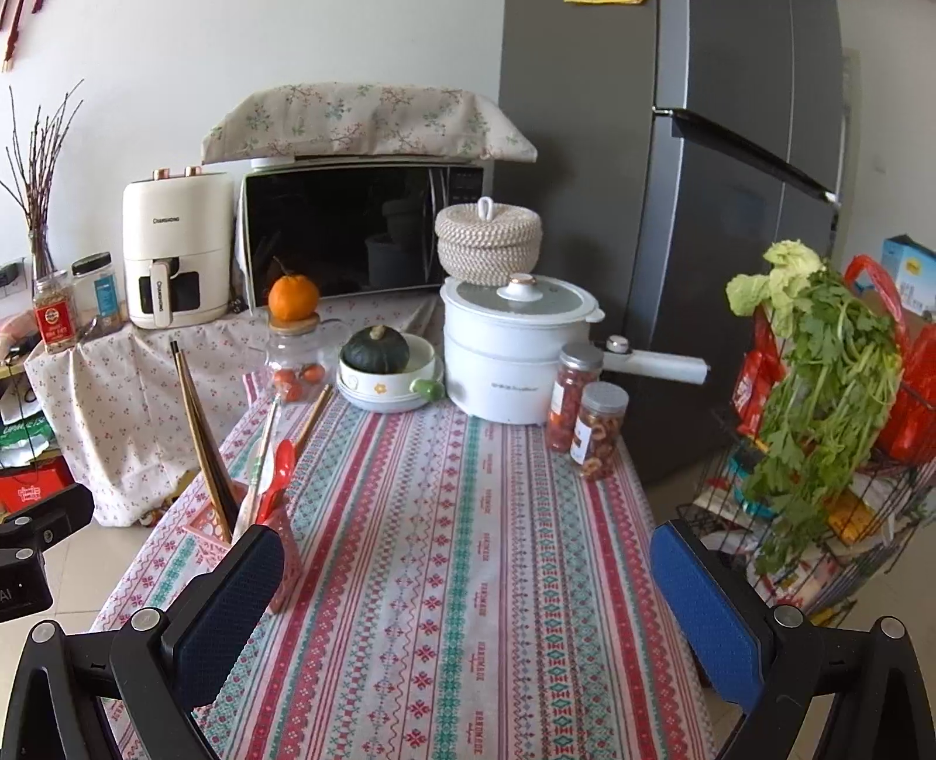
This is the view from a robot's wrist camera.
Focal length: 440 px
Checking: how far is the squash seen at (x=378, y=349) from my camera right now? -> 63.9 centimeters
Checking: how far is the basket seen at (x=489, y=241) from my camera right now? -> 60.1 centimeters
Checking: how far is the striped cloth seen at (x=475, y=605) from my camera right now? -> 38.5 centimeters
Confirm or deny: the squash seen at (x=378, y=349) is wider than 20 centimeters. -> no
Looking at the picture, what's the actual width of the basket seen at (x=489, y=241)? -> 15.6 centimeters
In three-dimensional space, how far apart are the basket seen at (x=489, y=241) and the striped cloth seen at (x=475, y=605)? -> 47.6 centimeters
